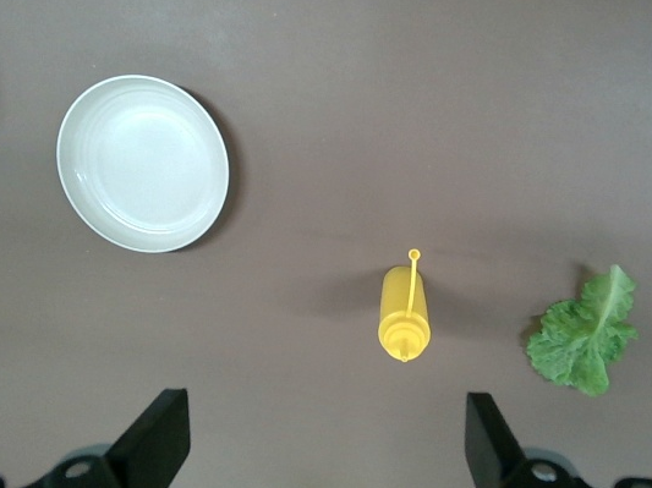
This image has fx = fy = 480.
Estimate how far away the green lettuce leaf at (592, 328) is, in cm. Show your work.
Real size: about 10.1 cm
Edge pixels: (551, 305), (625, 347)
Size in the image = sqrt((625 - 551)^2 + (347 - 305)^2) = 85 px
Distance from the camera = focal length * real size / size in the image = 480 * 10.1 / 85 = 57.0 cm
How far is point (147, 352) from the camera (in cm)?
61.5
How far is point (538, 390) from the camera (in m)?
0.59
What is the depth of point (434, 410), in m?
0.61
